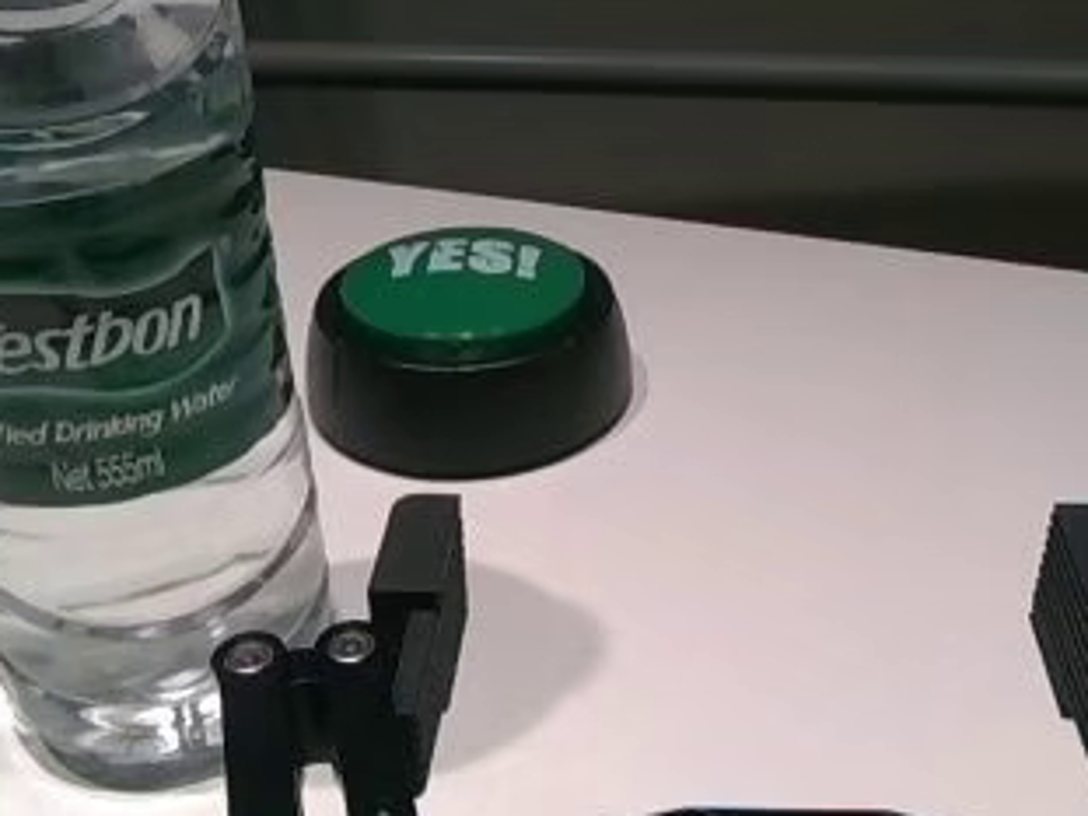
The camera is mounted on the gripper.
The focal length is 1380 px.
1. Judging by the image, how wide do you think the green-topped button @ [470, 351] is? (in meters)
0.083 m
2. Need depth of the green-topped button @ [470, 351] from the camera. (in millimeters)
337 mm
